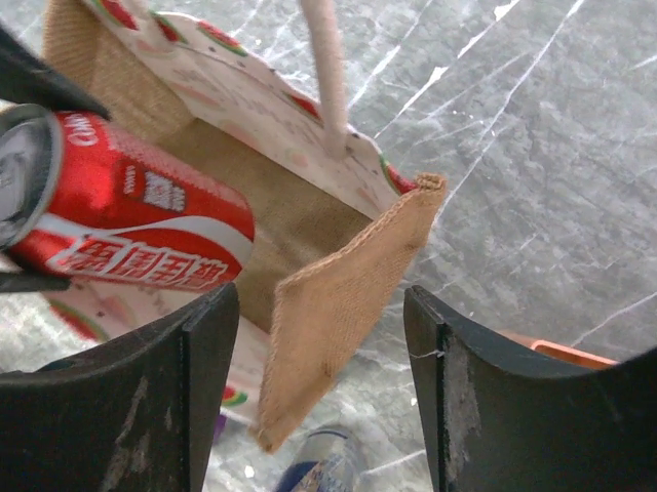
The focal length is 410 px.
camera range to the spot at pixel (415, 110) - 318 millimeters
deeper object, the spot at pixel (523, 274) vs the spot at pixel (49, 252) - The spot at pixel (523, 274)
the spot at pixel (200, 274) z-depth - 199 millimeters
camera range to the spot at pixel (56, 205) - 133 millimeters
